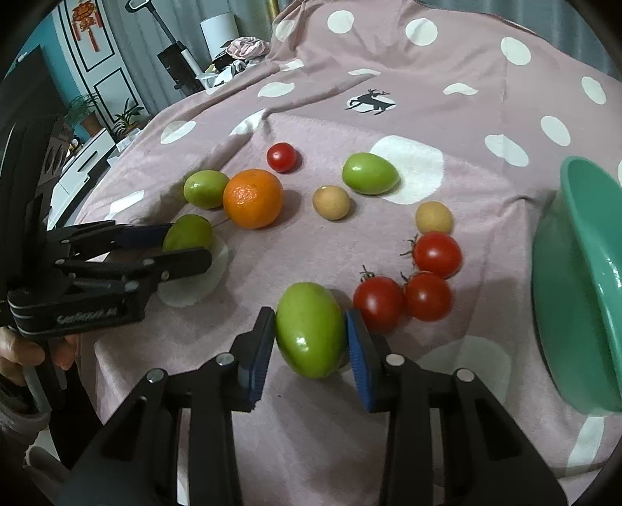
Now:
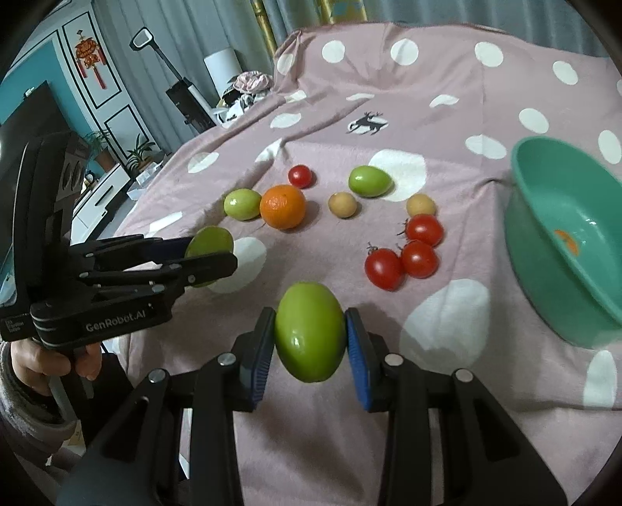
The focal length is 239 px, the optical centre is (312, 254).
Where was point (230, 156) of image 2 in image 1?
[207, 126]
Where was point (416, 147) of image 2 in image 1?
[428, 138]
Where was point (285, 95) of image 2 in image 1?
[281, 63]
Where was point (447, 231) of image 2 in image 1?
[465, 256]
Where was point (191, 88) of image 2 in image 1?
[184, 52]
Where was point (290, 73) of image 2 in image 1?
[289, 40]
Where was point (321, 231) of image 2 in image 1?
[300, 235]
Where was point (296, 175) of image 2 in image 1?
[276, 156]
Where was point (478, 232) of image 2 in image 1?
[505, 269]
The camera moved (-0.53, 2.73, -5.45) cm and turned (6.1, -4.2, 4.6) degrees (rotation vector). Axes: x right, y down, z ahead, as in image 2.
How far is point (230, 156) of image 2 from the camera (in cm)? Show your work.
Same point in image 1: (207, 126)
Lens distortion: too large to triangulate
Depth by eye ≈ 40.7 cm
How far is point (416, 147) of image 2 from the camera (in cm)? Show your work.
Same point in image 1: (428, 138)
Lens distortion: too large to triangulate
Depth by eye ≈ 28.3 cm
